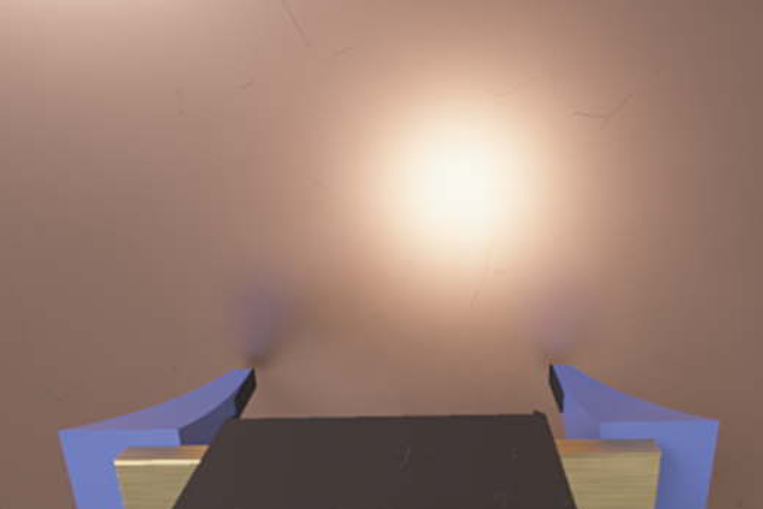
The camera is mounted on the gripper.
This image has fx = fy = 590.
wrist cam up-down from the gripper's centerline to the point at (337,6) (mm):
up 104
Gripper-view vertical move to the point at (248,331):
up
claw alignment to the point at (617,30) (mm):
right 58 and up 98
